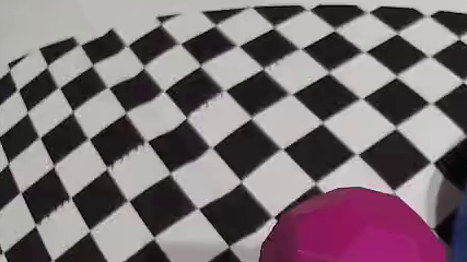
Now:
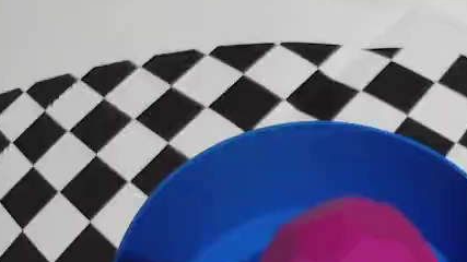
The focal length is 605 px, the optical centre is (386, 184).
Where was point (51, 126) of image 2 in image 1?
[345, 45]
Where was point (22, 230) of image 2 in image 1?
[321, 125]
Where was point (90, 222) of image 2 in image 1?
[395, 130]
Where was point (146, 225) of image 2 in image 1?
out of view
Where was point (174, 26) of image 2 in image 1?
out of view
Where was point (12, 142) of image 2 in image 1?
[301, 50]
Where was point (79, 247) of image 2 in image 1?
[384, 148]
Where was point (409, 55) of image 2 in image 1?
out of view
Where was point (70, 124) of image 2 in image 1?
[366, 49]
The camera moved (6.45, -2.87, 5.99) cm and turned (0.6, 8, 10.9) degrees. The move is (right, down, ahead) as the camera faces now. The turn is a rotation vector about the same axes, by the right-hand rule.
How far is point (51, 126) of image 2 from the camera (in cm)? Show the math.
Match in image 1: (345, 45)
Lens distortion: too large to triangulate
Depth by eye ≈ 19.8 cm
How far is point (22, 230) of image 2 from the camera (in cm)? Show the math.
Match in image 1: (321, 125)
Lens distortion: too large to triangulate
Depth by eye ≈ 17.1 cm
